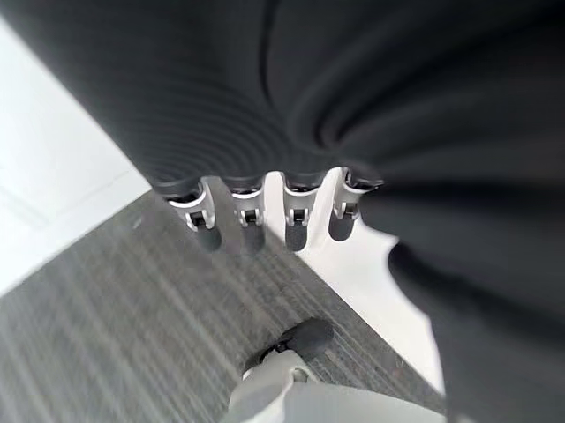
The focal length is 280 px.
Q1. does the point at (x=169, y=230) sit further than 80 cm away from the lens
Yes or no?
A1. no

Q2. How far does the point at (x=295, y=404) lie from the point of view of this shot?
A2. 17.6 cm

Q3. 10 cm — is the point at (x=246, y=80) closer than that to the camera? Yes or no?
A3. yes

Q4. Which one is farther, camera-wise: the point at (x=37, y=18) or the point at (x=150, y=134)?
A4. the point at (x=150, y=134)

